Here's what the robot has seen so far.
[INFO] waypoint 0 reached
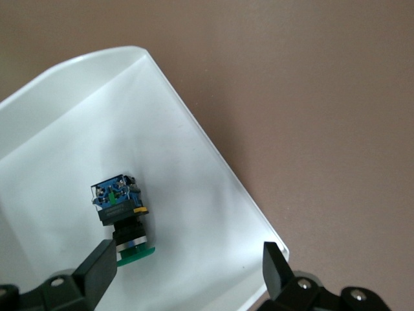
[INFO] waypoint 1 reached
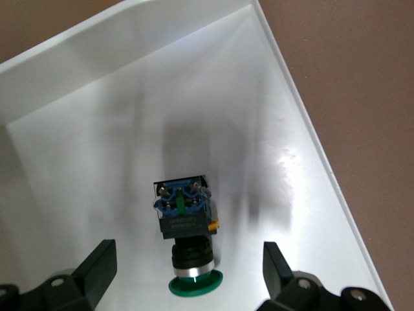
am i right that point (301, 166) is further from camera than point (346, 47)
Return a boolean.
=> False
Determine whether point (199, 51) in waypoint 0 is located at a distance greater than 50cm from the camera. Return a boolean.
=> False
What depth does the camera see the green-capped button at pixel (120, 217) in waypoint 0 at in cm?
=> 22.4cm
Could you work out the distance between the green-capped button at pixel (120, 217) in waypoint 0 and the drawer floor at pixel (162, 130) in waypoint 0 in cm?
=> 9.4cm
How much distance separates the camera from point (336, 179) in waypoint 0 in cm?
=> 29.7cm
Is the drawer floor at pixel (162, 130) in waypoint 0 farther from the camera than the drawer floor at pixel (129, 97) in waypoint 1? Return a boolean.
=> True
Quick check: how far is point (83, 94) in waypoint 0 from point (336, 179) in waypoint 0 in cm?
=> 30.2cm
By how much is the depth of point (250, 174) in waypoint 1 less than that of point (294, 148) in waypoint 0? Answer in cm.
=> 12.1cm
